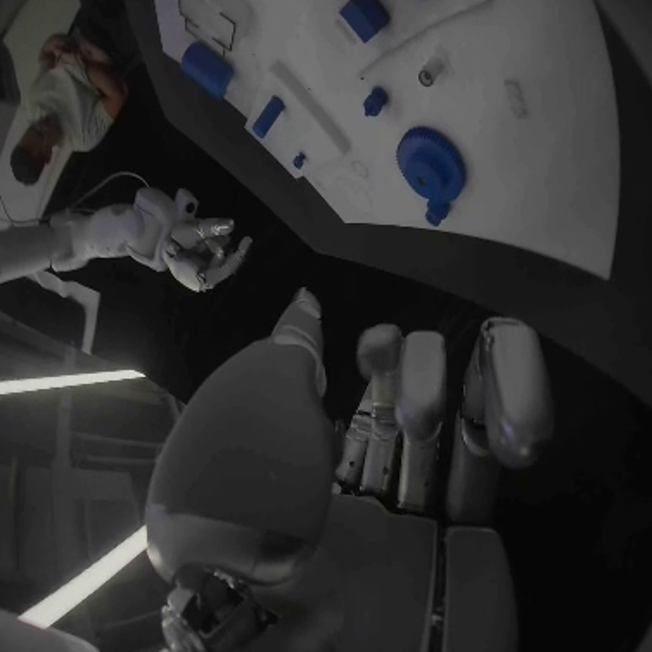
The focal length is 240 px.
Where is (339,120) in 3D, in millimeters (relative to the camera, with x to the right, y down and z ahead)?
(16, -174, 215)

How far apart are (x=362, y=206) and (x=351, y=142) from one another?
4.90 inches

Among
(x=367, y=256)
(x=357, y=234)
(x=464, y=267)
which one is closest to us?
(x=464, y=267)

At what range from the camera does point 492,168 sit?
140 millimetres

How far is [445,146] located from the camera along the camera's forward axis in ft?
0.499

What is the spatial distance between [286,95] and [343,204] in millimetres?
208

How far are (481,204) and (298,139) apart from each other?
21.7 centimetres

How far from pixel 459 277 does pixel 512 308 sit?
3.45 inches

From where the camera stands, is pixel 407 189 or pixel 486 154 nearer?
pixel 486 154

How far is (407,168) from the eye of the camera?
189mm

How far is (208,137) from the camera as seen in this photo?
475mm

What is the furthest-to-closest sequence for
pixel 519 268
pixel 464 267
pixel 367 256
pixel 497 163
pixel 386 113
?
pixel 367 256
pixel 464 267
pixel 519 268
pixel 386 113
pixel 497 163

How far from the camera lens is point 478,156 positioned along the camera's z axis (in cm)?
14.2

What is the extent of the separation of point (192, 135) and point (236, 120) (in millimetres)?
297

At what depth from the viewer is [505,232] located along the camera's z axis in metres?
0.177

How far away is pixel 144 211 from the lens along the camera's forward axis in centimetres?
29.2

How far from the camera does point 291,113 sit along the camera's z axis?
0.735 feet

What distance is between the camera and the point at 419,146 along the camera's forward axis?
165mm

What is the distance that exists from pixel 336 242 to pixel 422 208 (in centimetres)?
36.8

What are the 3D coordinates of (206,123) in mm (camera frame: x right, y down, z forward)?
(-253, -362, 409)

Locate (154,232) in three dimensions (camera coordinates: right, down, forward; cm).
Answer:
(-26.7, -12.5, 30.3)

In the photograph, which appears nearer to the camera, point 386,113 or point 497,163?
point 497,163

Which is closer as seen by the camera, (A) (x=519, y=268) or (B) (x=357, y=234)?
(A) (x=519, y=268)
